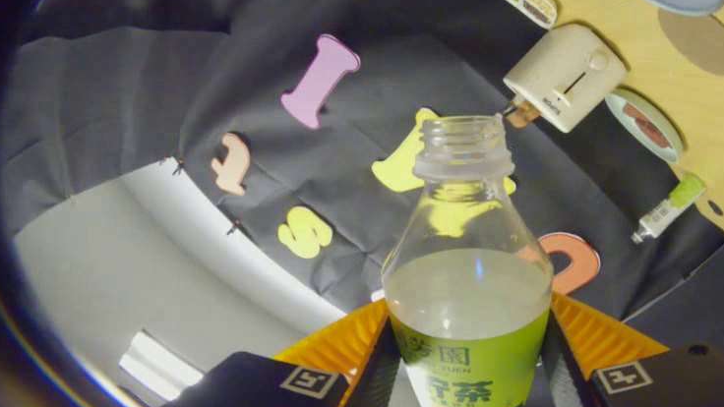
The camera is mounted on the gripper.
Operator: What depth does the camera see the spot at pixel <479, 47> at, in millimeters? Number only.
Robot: 629
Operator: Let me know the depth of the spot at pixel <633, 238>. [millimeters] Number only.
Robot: 684
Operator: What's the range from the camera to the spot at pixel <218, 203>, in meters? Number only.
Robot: 1.330
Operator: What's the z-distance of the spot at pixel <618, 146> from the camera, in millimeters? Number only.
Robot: 589
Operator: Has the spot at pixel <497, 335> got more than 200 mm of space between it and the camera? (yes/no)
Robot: no
